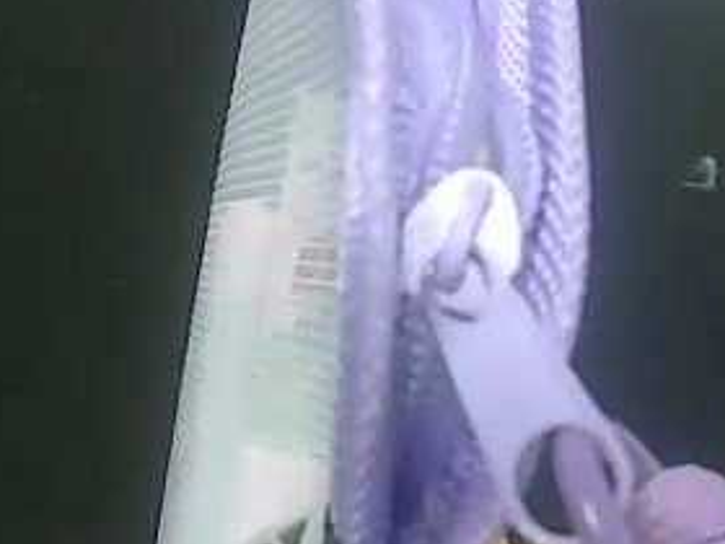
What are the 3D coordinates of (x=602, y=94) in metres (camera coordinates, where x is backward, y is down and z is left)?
(-0.501, -0.076, -0.102)

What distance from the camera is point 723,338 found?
41.0cm

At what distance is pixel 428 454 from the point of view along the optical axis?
0.368ft

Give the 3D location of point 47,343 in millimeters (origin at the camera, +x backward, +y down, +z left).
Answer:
(-345, 21, 89)

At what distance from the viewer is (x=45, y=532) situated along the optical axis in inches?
11.90

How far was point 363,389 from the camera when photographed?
0.358ft

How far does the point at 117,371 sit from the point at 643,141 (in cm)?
24.8

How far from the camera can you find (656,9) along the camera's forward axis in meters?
0.565

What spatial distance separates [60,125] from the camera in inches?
16.22

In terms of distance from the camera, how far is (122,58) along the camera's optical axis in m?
0.445

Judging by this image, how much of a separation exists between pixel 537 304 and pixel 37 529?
0.748ft

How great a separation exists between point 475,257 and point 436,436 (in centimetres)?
1.8

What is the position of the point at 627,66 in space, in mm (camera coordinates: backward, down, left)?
(-524, -92, -118)

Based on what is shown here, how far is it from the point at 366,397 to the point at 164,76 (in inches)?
13.82

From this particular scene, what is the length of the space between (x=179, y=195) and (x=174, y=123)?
37 mm

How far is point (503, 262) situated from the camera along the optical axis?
4.16 inches

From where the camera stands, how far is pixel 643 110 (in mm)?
501
